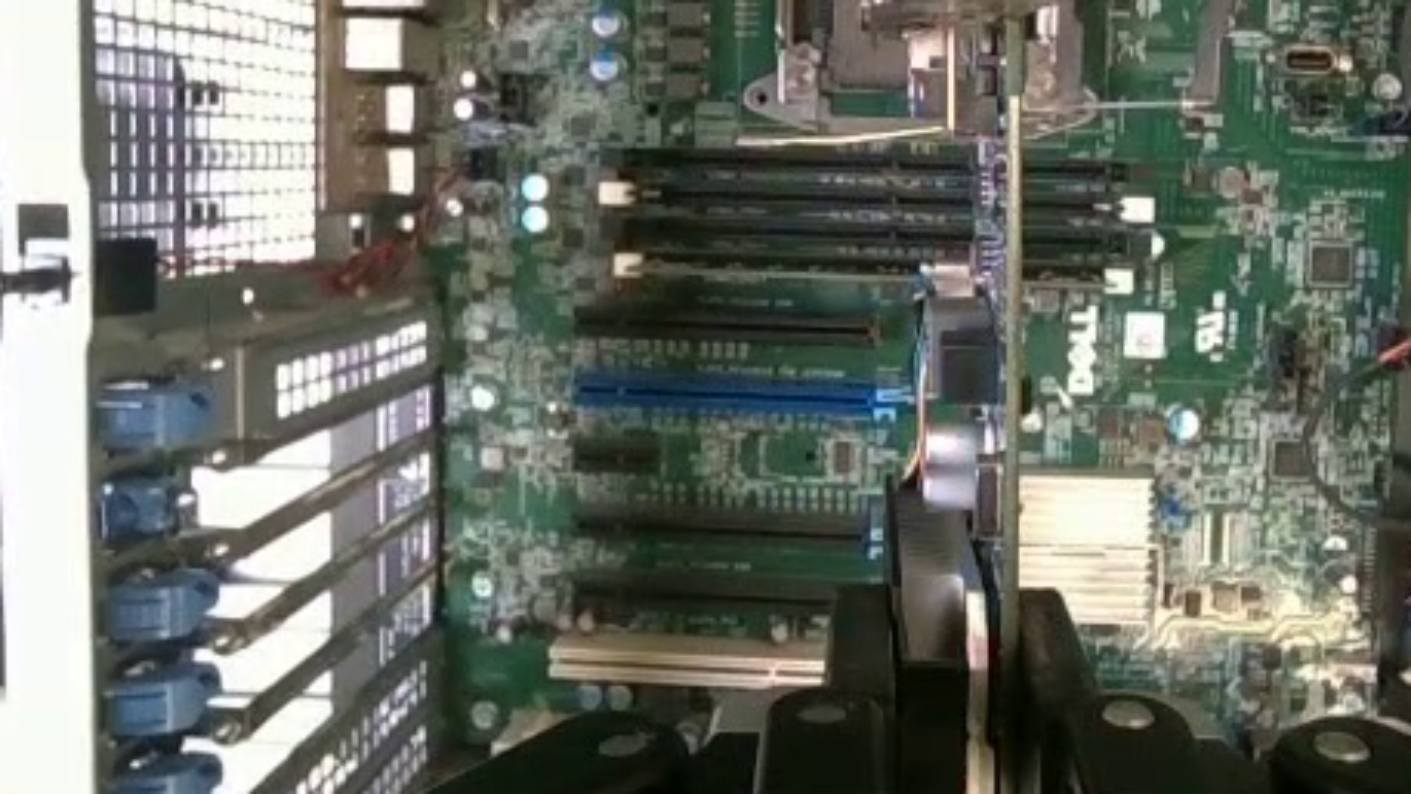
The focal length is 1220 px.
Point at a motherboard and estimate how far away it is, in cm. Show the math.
Location: (745, 32)
Edges: (419, 213), (1407, 209)
Span in pixels = sqrt((1407 - 419)^2 + (213 - 209)^2) = 988 px
Physical span: about 28.8 cm
Depth = focal length * physical span / span in pixels = 1220 * 28.8 / 988 = 35.6 cm
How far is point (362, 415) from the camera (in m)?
0.317
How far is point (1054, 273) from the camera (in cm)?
34.7
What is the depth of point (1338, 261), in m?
0.350
